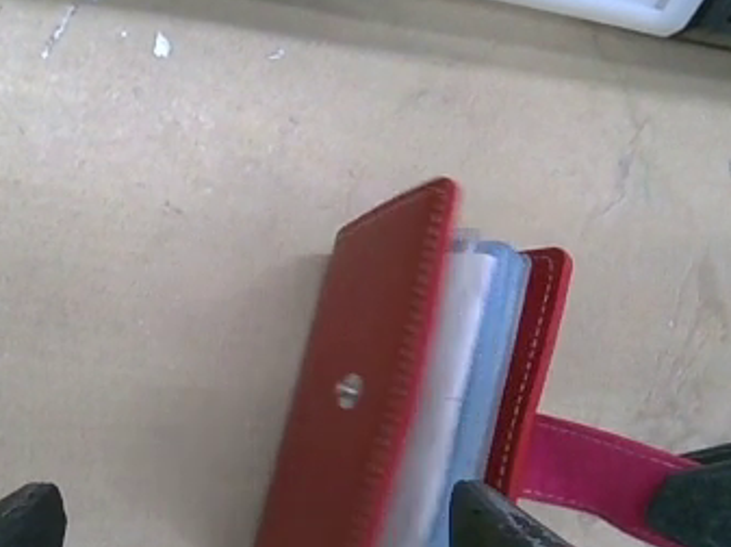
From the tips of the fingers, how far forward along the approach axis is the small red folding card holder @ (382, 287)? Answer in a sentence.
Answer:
The along-axis distance from the fingertips to the small red folding card holder @ (382, 287) works out to 7.3 cm.
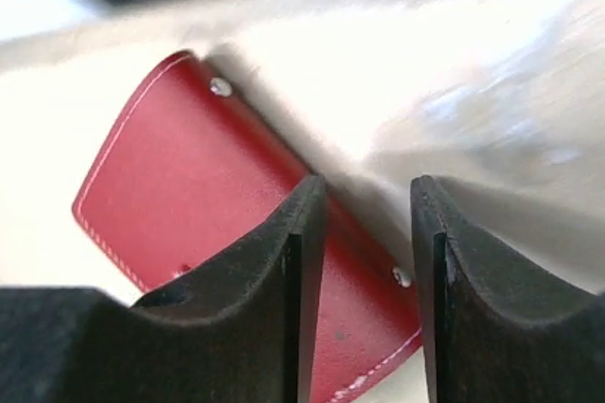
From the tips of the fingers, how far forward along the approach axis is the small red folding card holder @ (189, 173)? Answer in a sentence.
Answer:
The along-axis distance from the fingertips to the small red folding card holder @ (189, 173) works out to 1.1 cm.
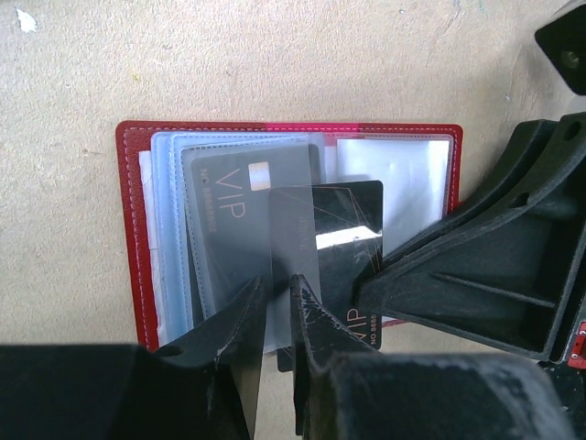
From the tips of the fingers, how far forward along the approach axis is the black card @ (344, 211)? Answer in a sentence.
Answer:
The along-axis distance from the fingertips to the black card @ (344, 211) works out to 2.9 cm.
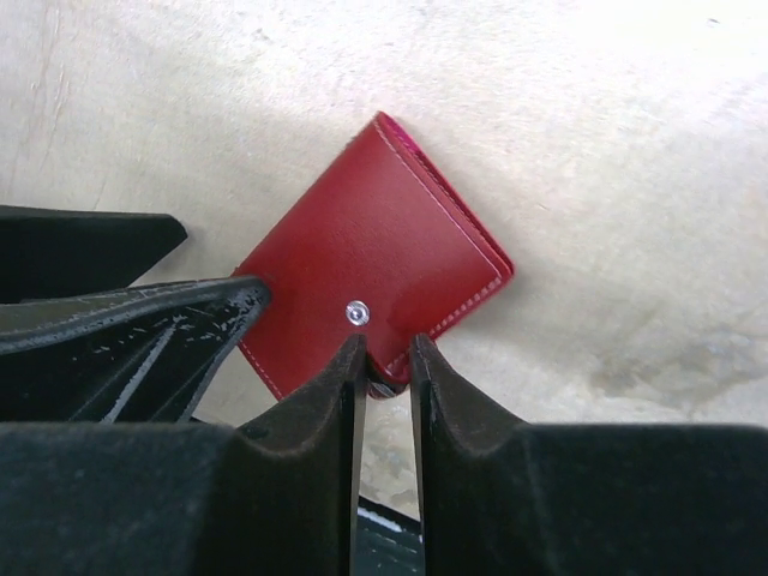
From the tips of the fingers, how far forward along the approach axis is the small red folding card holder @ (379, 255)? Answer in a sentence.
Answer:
The along-axis distance from the fingertips to the small red folding card holder @ (379, 255) works out to 3.2 cm.
